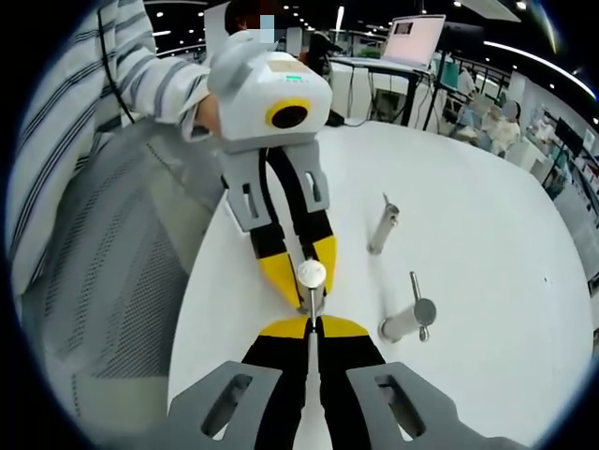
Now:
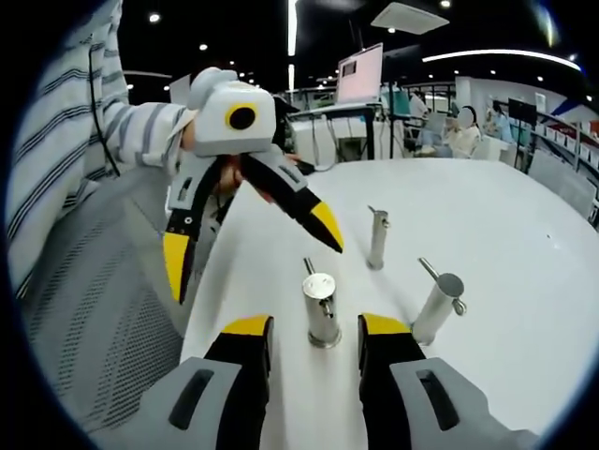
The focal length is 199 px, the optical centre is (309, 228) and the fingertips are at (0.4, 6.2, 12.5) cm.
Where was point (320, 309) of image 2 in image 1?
[308, 293]
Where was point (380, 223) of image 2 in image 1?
[389, 217]
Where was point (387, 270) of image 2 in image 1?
[383, 259]
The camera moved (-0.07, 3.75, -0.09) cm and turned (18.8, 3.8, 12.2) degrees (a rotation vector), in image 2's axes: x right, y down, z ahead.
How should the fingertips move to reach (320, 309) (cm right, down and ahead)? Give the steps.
In image 1: (308, 293)
Lens distortion: small
With the camera's turn undone = (308, 293) rotated by (-18.8, -3.8, -12.2) degrees = (318, 377)
Parallax in y = 377 - 309 = 68 px
Pixels from centre = 377 - 228 = 149 px
Depth = (focal length * move down - pixels from centre * move ahead) / parallax = (199 * 3.75 - 149 * (-0.09)) / 68 = (746.25 - (-13.41)) / 68 = 759.66 / 68 = 11.2 cm
Right of the camera: about 0.7 cm
Down from the camera: about 4.8 cm
Offset = (right, down, depth) - fingertips = (0.7, 4.8, 11.2) - (0.4, 6.2, 12.5) = (0.3, -1.4, -1.3) cm
If I closed now, would that point be between the fingertips? maybe
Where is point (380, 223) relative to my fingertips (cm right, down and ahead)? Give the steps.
In image 1: (389, 217)
Lens distortion: small
With the camera's turn undone = (389, 217) rotated by (-18.8, -3.8, -12.2) degrees = (379, 267)
Parallax in y = 267 - 223 = 44 px
Pixels from centre = 267 - 228 = 39 px
Depth = (focal length * move down - pixels from centre * move ahead) / parallax = (199 * 3.75 - 39 * (-0.09)) / 44 = (746.25 - (-3.51)) / 44 = 749.76 / 44 = 17.0 cm
Right of the camera: about 6.3 cm
Down from the camera: about -0.5 cm
Offset = (right, down, depth) - fingertips = (6.3, -0.5, 17.0) - (0.4, 6.2, 12.5) = (5.9, -6.7, 4.5) cm
If I closed now, would that point be between the fingertips? no
